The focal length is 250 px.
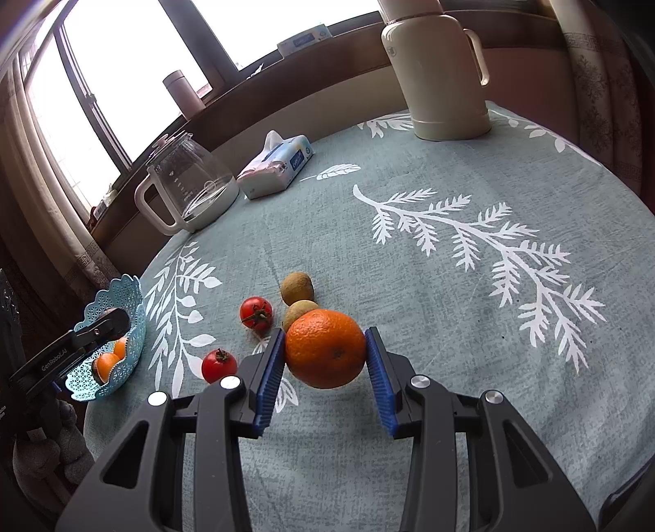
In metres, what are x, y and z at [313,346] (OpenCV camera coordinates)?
(-0.005, 0.033, 0.104)

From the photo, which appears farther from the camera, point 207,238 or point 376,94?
point 376,94

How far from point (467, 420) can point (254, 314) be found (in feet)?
0.529

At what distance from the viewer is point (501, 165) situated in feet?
0.653

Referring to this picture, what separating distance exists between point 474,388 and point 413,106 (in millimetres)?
356

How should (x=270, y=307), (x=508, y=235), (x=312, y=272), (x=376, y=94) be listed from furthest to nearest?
1. (x=376, y=94)
2. (x=312, y=272)
3. (x=270, y=307)
4. (x=508, y=235)

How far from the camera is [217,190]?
1.471ft

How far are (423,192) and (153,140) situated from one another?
3.088 ft

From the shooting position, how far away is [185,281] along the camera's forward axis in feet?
1.074

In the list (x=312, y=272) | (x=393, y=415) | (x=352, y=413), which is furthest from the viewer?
(x=312, y=272)

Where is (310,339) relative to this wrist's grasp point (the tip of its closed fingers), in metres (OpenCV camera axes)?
(-0.007, -0.007, -0.024)

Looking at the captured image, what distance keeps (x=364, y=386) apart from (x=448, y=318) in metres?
0.063

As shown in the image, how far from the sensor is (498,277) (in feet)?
0.440

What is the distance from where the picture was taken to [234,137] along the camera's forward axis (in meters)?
0.560

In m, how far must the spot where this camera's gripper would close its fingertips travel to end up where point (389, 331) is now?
0.043

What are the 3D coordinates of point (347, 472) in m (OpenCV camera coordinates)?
(0.011, 0.104, 0.098)

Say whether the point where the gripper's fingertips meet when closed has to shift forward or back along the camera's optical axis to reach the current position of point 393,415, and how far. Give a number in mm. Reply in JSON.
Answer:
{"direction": "back", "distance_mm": 64}

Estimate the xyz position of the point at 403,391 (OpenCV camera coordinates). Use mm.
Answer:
(26, 40, 73)

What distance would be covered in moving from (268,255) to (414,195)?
163 millimetres

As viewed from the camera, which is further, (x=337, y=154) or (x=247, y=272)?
(x=337, y=154)

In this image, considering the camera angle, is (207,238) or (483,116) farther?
(207,238)

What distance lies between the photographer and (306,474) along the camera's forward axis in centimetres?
10.5

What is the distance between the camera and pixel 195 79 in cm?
54.8

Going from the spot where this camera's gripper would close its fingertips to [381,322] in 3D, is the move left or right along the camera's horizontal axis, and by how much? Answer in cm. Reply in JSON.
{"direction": "right", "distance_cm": 3.4}

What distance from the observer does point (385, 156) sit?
0.990ft

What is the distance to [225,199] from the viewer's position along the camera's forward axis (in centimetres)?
46.6

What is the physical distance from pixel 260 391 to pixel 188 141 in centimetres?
50.2
